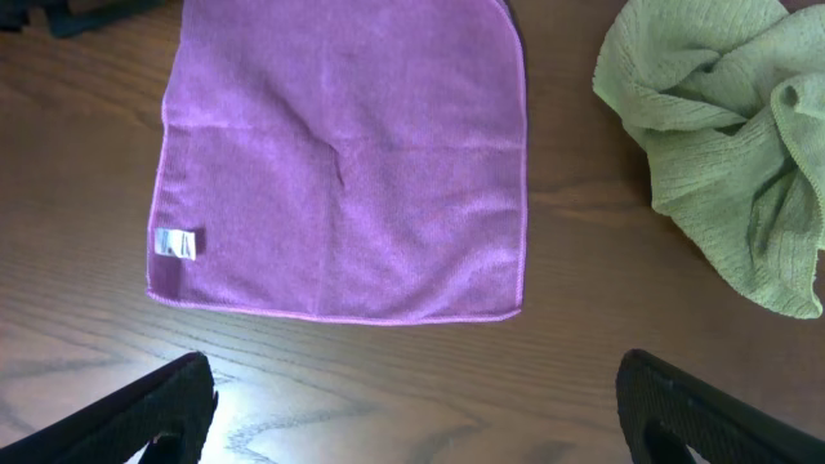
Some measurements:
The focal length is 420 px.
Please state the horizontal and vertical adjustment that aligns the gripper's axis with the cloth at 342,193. 55 millimetres to the left, 41 millimetres down
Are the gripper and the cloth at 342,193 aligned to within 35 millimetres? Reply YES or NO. NO
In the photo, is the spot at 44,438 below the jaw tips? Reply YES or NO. YES
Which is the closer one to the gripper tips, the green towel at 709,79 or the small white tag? The small white tag
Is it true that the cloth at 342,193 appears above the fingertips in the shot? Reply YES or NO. YES
